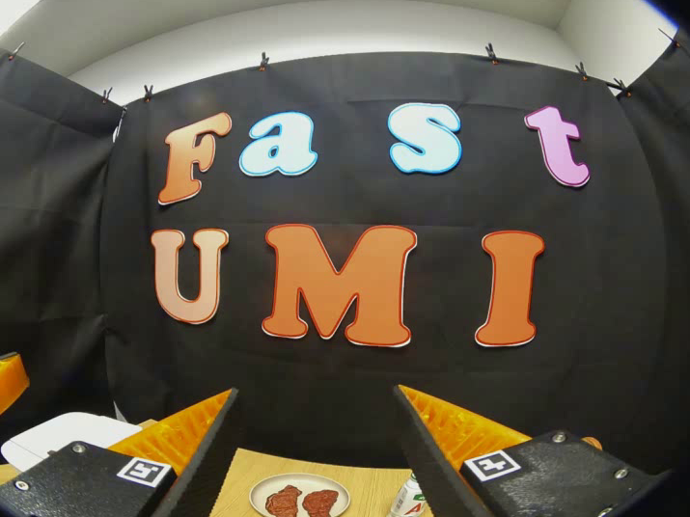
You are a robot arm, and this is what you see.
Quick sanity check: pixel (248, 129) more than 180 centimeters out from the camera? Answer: No
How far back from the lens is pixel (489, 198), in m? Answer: About 0.675 meters
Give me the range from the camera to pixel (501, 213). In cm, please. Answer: About 66.7 centimeters
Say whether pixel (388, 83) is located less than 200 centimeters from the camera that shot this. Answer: Yes
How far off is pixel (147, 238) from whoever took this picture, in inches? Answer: About 32.6 inches
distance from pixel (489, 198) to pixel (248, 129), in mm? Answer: About 701 millimeters
